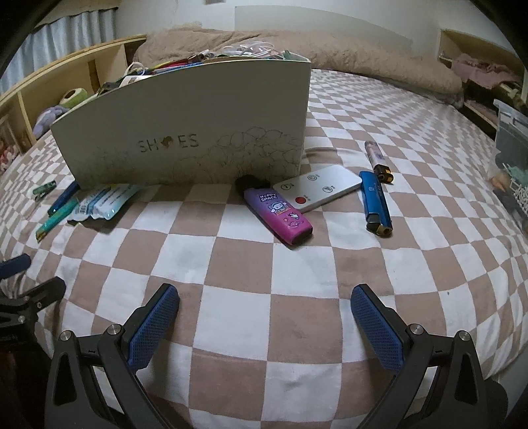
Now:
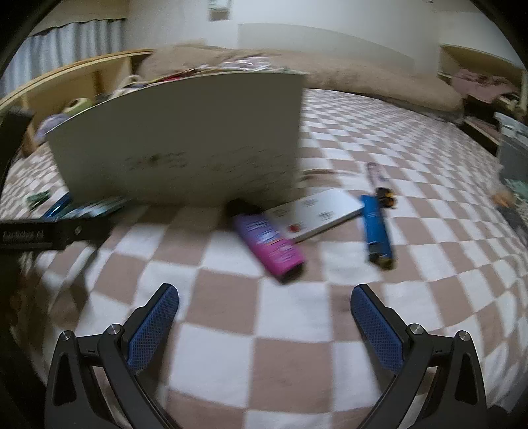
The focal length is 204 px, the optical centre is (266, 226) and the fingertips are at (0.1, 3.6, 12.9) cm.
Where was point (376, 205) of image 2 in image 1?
[374, 180]
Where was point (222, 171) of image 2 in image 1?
[232, 150]
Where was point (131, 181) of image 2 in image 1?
[140, 164]
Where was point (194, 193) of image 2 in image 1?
[205, 172]
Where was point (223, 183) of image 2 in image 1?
[233, 161]
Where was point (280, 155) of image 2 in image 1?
[286, 135]
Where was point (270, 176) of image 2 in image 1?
[276, 154]
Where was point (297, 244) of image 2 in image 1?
[303, 214]
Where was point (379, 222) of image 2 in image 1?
[377, 196]
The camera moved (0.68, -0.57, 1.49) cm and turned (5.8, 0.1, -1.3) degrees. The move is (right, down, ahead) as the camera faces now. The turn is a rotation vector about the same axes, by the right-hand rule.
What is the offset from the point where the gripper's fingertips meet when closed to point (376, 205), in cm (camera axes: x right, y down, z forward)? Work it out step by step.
Match in image 1: (374, 180)
Lens distortion: too large to triangulate
Estimated depth: about 16.5 cm
Right of the camera: about 10.0 cm
Down from the camera: about -2.0 cm
Offset = (right, down, depth) - fingertips = (10.0, -2.0, 16.5) - (0.1, 3.6, 12.9) = (9.9, -5.6, 3.6) cm
Is that point where the fingertips would close? no
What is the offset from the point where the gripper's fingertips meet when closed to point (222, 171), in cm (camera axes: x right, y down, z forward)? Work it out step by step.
Match in image 1: (232, 150)
Lens distortion: small
Without the rotation = (232, 150) rotated by (-5.8, -0.1, 1.3) degrees = (234, 172)
Parallax in x = 234 - 222 = 12 px
Pixels from centre = 234 - 266 = -32 px
Depth = (focal length * move right - pixels from centre * move ahead) / parallax = (204 * 0.68 - (-32) * 1.49) / 12 = (138.72 - (-47.68)) / 12 = 186.4 / 12 = 15.5 cm
Right of the camera: about -3.4 cm
Down from the camera: about -4.4 cm
Offset = (right, down, depth) - fingertips = (-3.4, -4.4, 15.5) - (0.1, 3.6, 12.9) = (-3.5, -8.0, 2.6) cm
Is that point where the fingertips would close? no
